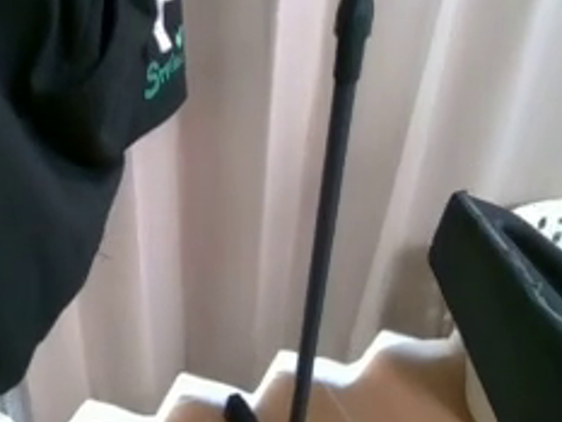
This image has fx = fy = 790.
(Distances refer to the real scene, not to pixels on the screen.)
Q1. Pixel (x=488, y=141) is how far from pixel (x=261, y=264)?
A1. 0.4 meters.

Q2. What's the z-distance of pixel (x=261, y=264) from the camera?
A2. 1.3 meters.

Q3. Say the depth of pixel (x=353, y=305).
A3. 1.4 meters.

Q4. Is the distance from the camera to pixel (x=80, y=141) smaller than the distance from the camera to pixel (x=488, y=141)? True or false?
A4. True.

